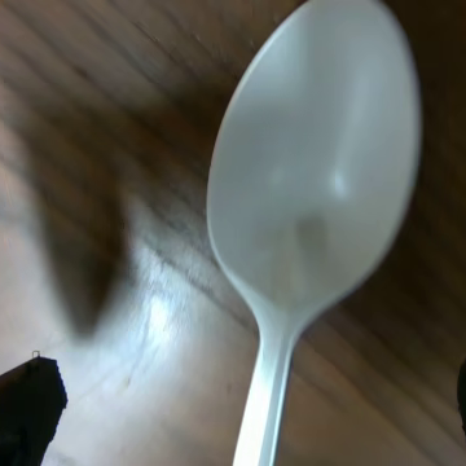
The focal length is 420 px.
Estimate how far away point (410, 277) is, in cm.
10.2
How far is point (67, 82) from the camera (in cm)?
8.3
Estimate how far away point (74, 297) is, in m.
0.103
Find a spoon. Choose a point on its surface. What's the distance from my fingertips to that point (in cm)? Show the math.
Where the fingertips would meet: at (254, 382), depth ≈ 9.5 cm
Spoon: at (317, 154), depth ≈ 8.5 cm
Ahead = object depth - fingertip depth = 8.5 - 9.5 = -1.0 cm
Right of the fingertips ≈ 1.3 cm
Down from the fingertips ≈ -5.0 cm
Total distance = sqrt(ahead^2 + right^2 + down^2) = sqrt((-1.0)^2 + 1.3^2 + (-5.0)^2) = 5.3 cm
